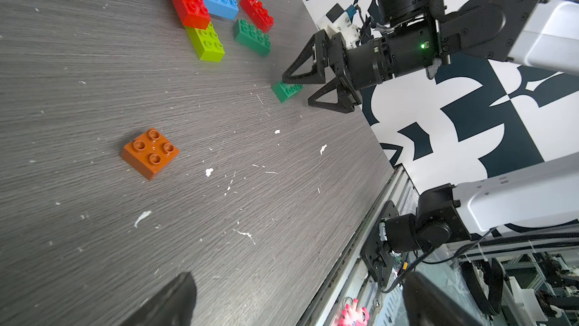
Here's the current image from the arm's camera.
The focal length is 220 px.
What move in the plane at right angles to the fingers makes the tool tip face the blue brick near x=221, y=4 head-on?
About 4.3 inches left and 5.4 inches up.
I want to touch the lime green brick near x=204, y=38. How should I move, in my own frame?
Move 4.9 inches left, 3.7 inches up and 10.7 inches forward.
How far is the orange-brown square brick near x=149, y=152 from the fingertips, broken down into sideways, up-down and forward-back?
Head 5.2 inches left, 0.3 inches up and 4.6 inches forward.
